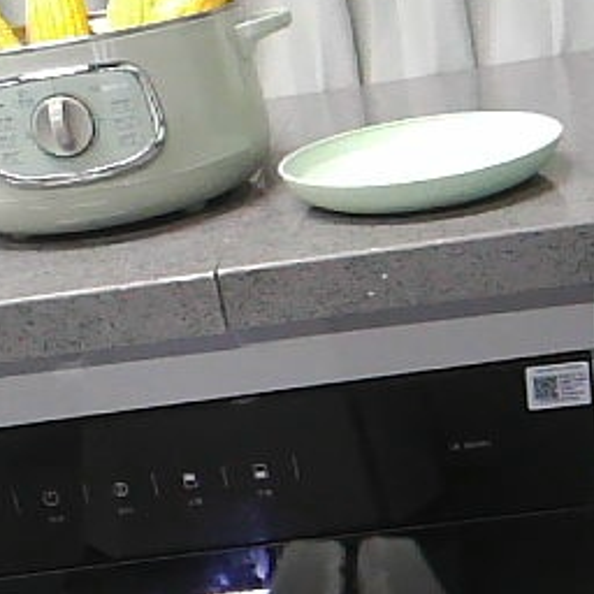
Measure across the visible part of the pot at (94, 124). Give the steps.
True span ≈ 12.4 cm
Edge pixels: (82, 38), (110, 224)
Span in the image = √((110 - 82)² + (224 - 38)²) = 188 px
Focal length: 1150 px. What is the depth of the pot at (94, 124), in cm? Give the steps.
Depth = focal length × true span / span in the image = 1150 × 12.4 / 188 = 75.9 cm
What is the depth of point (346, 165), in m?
0.855
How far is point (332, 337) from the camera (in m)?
0.723
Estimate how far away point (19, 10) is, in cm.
129.1
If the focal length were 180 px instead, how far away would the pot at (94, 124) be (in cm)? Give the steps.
Depth = focal length × true span / span in the image = 180 × 12.4 / 188 = 11.9 cm
